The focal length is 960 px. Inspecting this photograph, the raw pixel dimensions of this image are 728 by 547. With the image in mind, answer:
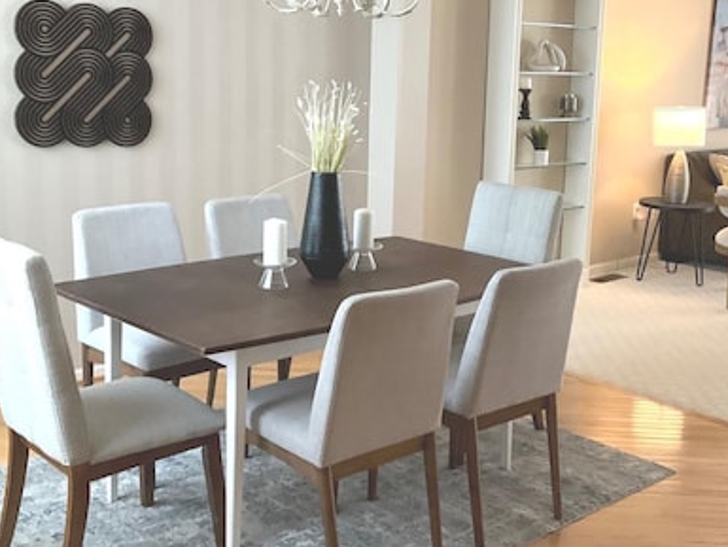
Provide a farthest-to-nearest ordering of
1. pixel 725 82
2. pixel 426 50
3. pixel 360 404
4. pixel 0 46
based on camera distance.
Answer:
pixel 725 82 > pixel 426 50 > pixel 0 46 > pixel 360 404

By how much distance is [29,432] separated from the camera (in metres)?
2.68

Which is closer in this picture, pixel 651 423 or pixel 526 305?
pixel 526 305

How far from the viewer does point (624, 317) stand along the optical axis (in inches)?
225

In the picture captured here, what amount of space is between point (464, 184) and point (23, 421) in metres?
3.65

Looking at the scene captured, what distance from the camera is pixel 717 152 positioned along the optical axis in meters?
7.24

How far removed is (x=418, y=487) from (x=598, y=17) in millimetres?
3757

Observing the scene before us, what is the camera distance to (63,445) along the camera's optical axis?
2.54 meters

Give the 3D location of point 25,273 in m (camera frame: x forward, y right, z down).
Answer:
(2.41, -0.83, 0.00)

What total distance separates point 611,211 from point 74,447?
5.06 meters

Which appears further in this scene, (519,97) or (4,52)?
(519,97)

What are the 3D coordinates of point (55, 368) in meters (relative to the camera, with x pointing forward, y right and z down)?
(2.50, -0.78, 0.24)

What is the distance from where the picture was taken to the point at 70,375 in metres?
2.52

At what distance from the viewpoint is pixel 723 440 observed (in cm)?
389

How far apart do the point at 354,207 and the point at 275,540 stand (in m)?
2.53

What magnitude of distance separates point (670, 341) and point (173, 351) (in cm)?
295

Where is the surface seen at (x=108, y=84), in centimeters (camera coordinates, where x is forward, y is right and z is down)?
(419, -110, -82)

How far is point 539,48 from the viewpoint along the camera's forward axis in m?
5.91

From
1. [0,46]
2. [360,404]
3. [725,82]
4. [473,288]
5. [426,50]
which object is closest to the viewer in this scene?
[360,404]

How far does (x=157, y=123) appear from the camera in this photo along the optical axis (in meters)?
4.40

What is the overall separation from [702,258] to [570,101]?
170 cm

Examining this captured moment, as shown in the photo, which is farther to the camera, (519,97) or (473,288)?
(519,97)

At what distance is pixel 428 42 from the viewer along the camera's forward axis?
16.3 feet
